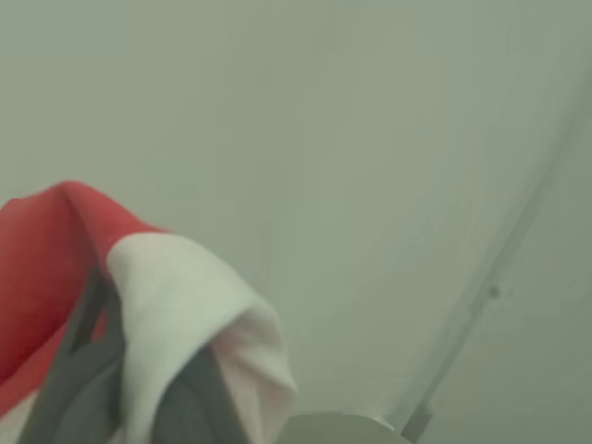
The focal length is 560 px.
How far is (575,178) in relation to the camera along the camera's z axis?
982 millimetres

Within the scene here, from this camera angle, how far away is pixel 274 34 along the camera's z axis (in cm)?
47.6

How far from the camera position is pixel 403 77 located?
0.617 meters

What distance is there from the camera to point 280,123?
542 millimetres

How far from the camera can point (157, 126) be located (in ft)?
1.479

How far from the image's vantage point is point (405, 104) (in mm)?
639

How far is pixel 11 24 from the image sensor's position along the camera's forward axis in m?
0.325

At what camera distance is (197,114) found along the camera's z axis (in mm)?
471
